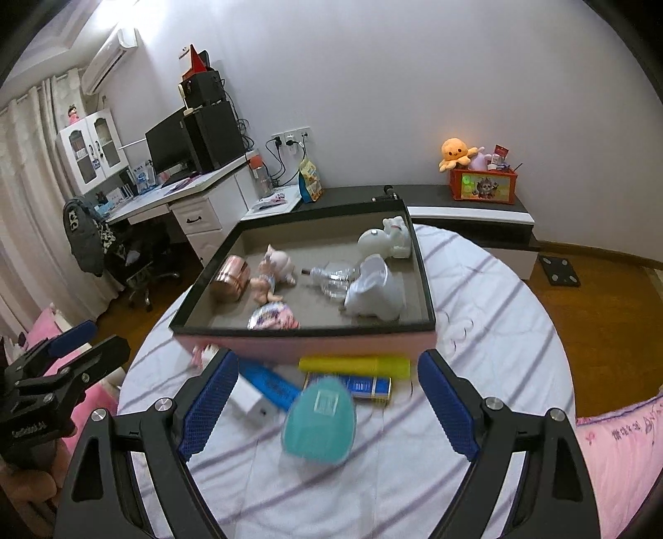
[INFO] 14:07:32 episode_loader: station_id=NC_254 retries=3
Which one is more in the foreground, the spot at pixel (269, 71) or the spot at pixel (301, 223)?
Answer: spot at pixel (301, 223)
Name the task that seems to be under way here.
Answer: Sorting small items into a box
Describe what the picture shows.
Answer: A black two-jawed gripper with blue pads faces a round table with a white cloth, where an open box of small objects sits behind a teal oval case and other items, with a desk and a low cabinet in the background.
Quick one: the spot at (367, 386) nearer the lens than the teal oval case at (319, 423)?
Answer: No
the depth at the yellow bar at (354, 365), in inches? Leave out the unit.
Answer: 8.5
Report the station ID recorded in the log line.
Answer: The station ID is NC_254.
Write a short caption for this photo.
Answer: A gripper reaches toward small items beside an open box on a round table.
